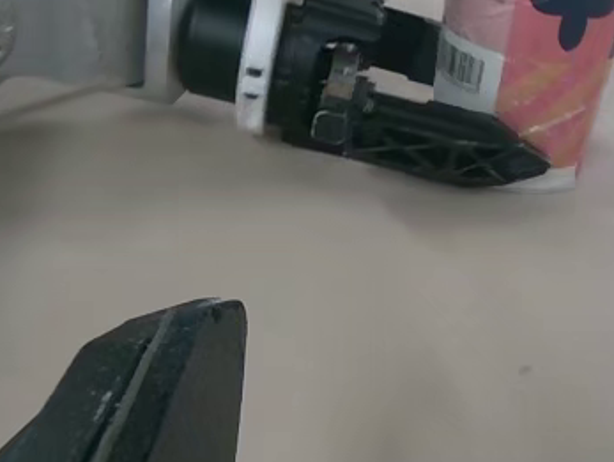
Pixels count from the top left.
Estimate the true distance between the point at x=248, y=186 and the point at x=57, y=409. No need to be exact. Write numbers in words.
one hundred ninety-seven millimetres
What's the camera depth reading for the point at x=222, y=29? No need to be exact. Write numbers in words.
two hundred sixty-four millimetres
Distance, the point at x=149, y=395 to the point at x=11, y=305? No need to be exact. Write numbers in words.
one hundred fifty-two millimetres
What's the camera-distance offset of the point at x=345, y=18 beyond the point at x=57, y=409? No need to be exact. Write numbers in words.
one hundred eighty-five millimetres
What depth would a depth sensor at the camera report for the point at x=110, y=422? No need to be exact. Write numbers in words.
sixty-five millimetres
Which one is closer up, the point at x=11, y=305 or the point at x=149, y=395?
the point at x=149, y=395
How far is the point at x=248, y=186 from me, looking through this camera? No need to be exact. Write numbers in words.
two hundred sixty-two millimetres
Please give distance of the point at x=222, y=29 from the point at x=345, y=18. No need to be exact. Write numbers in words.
forty-six millimetres
